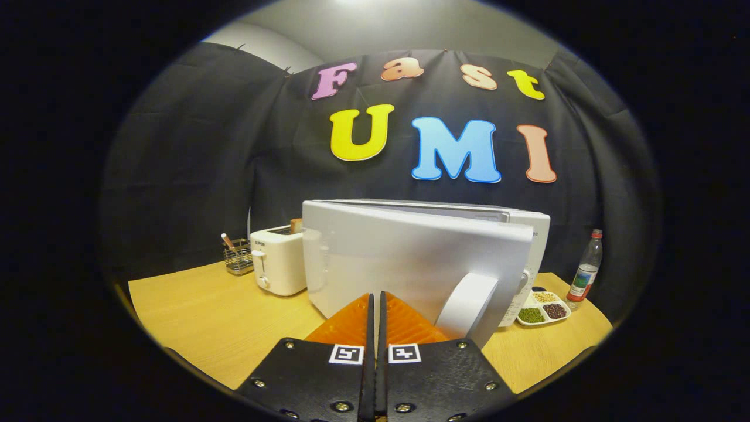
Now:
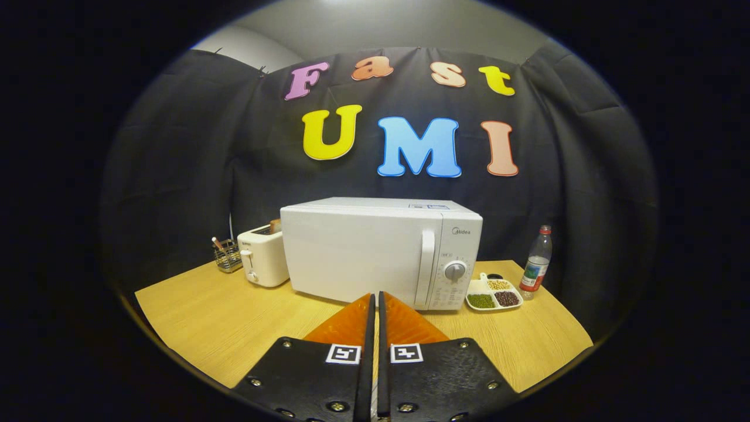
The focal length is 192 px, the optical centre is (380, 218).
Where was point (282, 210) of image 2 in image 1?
[304, 204]
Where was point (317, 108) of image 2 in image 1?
[346, 107]
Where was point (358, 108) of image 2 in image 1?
[390, 107]
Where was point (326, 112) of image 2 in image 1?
[355, 111]
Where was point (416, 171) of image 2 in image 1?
[453, 175]
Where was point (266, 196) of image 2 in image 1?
[289, 197]
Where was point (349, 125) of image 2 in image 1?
[381, 125]
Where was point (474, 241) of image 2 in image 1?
[540, 245]
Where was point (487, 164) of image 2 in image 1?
[526, 170]
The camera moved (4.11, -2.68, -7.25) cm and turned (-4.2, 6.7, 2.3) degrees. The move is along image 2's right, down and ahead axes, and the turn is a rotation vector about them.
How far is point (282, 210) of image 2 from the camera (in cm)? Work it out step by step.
Match in image 1: (304, 204)
Lens distortion: too large to triangulate
Depth by eye ≈ 35.7 cm
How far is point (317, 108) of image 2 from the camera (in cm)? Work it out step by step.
Match in image 1: (346, 107)
Lens distortion: too large to triangulate
Depth by eye ≈ 77.6 cm
